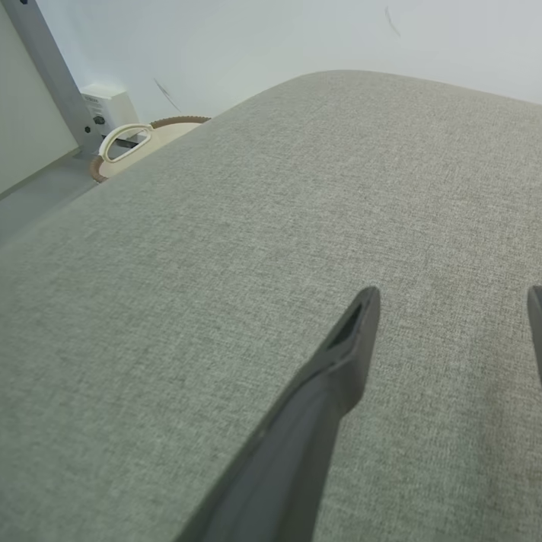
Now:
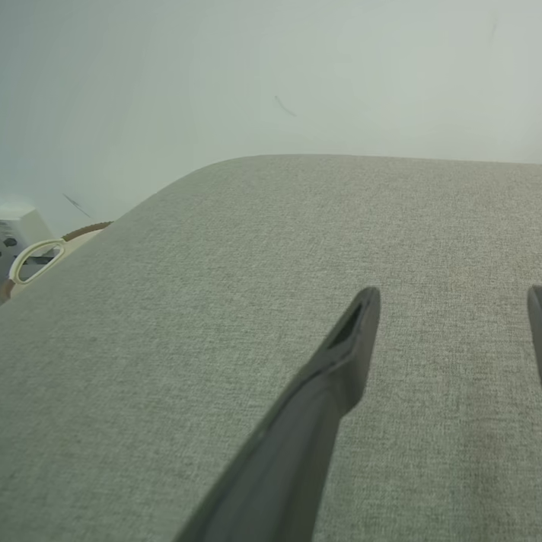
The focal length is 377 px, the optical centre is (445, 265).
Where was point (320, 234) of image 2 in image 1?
[454, 161]
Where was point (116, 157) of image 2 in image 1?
[213, 50]
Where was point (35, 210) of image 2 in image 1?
[125, 92]
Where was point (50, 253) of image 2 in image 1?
[134, 138]
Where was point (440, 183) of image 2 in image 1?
out of view
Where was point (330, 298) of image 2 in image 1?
[474, 230]
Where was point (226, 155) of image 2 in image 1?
[324, 67]
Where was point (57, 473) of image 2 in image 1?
[195, 356]
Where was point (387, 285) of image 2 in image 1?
[534, 229]
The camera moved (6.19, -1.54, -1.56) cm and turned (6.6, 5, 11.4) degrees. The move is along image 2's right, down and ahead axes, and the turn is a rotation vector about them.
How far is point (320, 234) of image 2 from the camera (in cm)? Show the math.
Same point in image 1: (454, 161)
Lens distortion: small
Without the rotation = (454, 161) rotated by (-6.6, -5, -11.4) degrees = (405, 209)
Shift in x = 405 - 320 = 85 px
Pixels from centre = 405 - 445 = -40 px
Depth = (focal length * move right - pixels from centre * move ahead) / shift = (377 * 6.19 - (-40) * (-1.56)) / 85 = (2333.63 - 62.4) / 85 = 2271.23 / 85 = 26.7 cm
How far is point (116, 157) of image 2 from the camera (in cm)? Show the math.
Same point in image 1: (213, 50)
Lens distortion: too large to triangulate
Depth by eye ≈ 57.6 cm
